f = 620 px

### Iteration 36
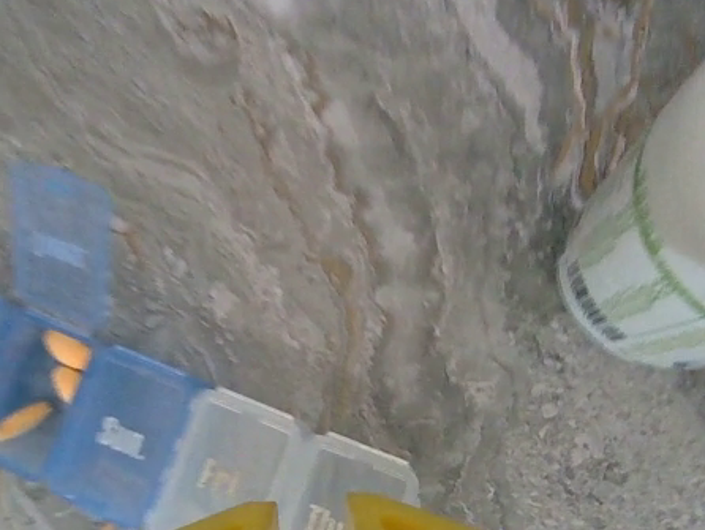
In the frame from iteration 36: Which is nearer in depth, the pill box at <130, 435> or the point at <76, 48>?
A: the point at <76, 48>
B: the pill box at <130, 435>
B

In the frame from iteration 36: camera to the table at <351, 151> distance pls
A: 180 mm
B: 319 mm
A


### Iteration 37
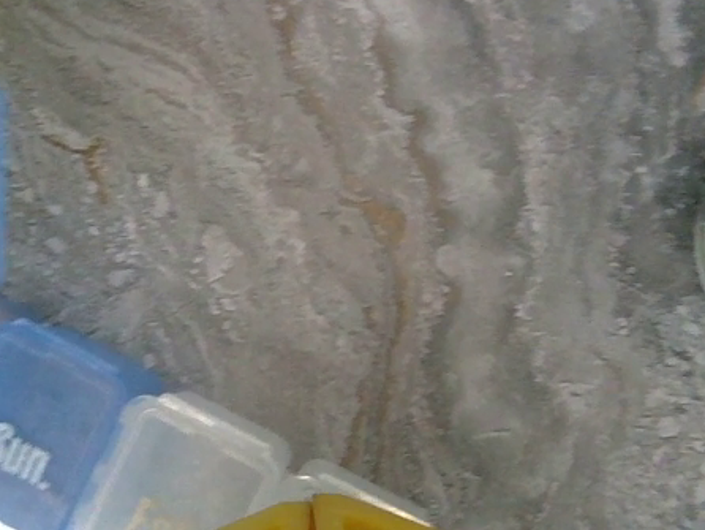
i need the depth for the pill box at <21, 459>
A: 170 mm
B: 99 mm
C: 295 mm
B

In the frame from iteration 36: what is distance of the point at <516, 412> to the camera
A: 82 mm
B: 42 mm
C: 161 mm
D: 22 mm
C

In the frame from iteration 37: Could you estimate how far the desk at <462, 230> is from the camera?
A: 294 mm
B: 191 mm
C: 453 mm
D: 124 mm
D

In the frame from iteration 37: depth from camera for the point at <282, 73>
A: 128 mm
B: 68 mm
A

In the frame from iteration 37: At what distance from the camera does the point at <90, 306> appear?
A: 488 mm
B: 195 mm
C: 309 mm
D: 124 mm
D

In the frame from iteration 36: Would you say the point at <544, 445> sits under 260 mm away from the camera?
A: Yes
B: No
A

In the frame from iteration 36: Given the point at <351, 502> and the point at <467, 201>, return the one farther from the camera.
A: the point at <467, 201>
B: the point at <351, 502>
A

